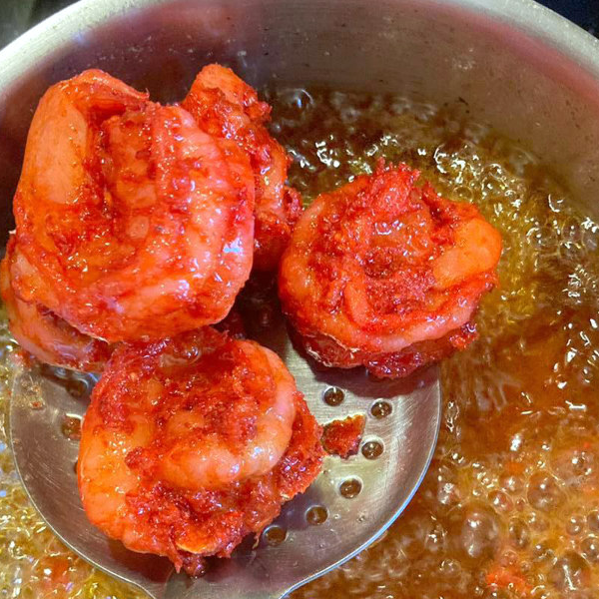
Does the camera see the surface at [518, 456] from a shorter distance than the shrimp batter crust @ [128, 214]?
No.
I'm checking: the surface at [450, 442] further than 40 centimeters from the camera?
No.
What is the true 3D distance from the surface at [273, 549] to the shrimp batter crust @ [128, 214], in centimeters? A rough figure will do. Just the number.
8
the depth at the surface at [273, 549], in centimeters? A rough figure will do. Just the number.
24
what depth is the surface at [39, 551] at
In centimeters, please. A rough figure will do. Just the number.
26
